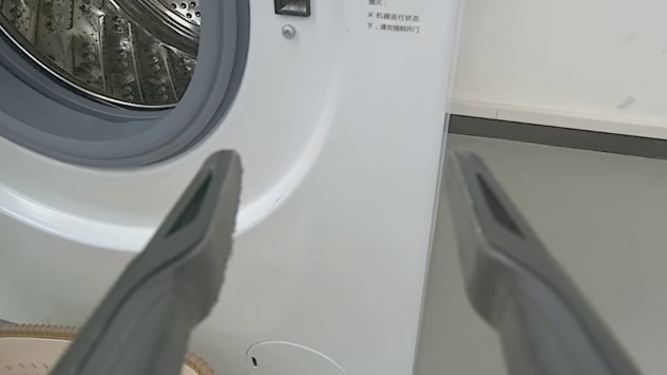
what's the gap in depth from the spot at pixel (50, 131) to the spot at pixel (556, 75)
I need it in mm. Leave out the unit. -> 440
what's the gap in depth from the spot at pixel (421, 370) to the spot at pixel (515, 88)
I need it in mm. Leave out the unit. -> 285
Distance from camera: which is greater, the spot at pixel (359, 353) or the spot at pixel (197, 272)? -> spot at pixel (359, 353)
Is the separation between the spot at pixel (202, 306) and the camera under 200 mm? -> Yes.
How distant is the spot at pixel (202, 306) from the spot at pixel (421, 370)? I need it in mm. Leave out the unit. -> 616
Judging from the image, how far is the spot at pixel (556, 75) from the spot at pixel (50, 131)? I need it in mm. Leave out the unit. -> 801
